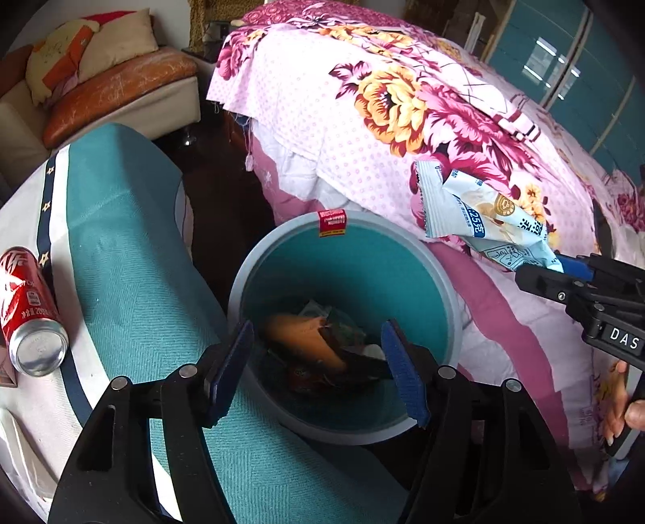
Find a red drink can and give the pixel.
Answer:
(28, 310)

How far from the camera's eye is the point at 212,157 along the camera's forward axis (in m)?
0.946

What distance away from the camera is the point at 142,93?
53.3 centimetres

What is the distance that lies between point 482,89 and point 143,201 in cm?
45.5

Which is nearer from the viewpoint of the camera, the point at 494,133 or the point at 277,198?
the point at 494,133

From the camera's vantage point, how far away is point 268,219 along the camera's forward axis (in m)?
0.834

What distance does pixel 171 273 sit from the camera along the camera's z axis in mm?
157

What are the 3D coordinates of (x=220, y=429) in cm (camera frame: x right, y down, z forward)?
(-5.4, 9.5, 10.9)

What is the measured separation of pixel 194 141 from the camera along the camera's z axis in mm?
960

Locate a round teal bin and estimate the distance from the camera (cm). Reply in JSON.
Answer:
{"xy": [242, 282], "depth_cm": 21.1}

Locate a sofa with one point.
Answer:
[121,81]

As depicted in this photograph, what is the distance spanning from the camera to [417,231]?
0.956 ft

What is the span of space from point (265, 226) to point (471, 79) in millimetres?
727

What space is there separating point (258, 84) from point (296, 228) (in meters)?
0.319

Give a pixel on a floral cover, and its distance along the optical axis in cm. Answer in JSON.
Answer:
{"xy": [403, 101], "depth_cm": 23.3}

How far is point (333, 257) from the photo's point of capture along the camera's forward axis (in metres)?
0.325

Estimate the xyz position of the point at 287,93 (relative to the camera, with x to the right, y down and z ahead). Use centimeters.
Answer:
(-4.4, -26.3, 32.0)

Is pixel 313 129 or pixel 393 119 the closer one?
pixel 393 119

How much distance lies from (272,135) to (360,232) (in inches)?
10.94

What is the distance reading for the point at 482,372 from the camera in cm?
32.1
